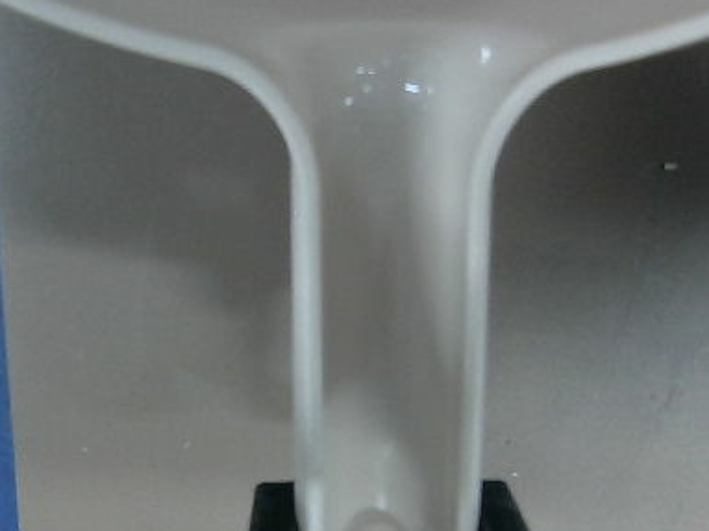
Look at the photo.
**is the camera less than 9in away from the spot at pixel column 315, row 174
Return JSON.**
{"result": true}

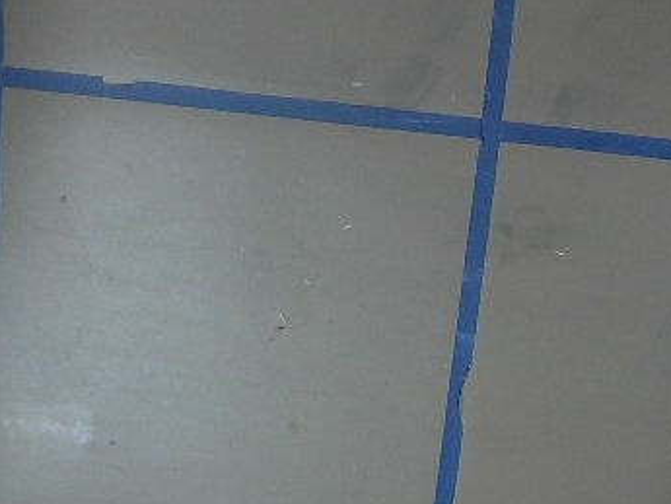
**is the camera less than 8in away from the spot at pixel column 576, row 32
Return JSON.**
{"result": false}

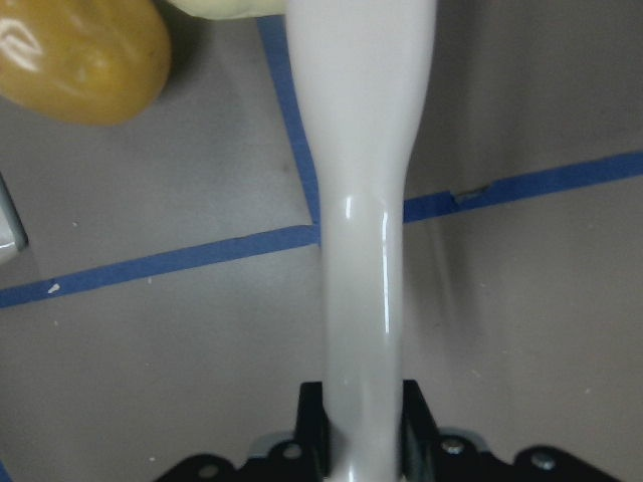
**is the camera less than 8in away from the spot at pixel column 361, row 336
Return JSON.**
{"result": true}

